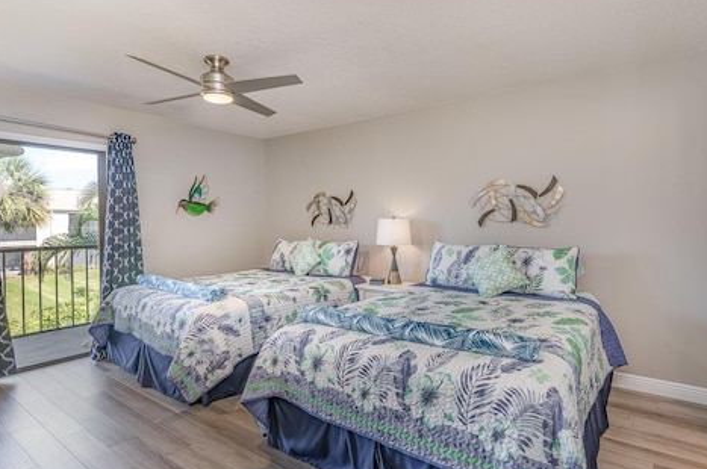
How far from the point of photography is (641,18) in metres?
2.20

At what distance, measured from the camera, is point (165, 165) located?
15.2 ft

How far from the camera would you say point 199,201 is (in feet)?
16.1

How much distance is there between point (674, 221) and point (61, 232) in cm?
549

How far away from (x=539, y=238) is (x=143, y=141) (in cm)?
411

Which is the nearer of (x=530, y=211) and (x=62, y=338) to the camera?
(x=530, y=211)

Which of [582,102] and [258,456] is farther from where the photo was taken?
[582,102]

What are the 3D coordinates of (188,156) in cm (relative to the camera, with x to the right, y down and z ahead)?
(-190, -92, 480)

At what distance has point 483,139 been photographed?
364 cm

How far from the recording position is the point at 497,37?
2459 millimetres

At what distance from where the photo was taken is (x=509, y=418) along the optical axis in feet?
4.81

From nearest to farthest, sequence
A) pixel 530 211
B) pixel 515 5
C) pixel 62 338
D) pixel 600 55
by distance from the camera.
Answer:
pixel 515 5, pixel 600 55, pixel 530 211, pixel 62 338

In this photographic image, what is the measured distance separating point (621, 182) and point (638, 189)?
127mm

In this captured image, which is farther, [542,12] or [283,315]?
[283,315]

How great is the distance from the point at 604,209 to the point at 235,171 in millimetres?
4217

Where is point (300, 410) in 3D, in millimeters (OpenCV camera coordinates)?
(-279, 960, 2228)

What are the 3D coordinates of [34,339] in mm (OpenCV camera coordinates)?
(-3283, 1083, 4420)

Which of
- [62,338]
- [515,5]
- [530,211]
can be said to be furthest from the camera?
[62,338]

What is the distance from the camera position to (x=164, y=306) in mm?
3208

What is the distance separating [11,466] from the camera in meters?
2.30

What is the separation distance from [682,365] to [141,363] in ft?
13.4

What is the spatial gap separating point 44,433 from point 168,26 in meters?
2.59

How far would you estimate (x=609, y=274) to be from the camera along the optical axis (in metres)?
3.03
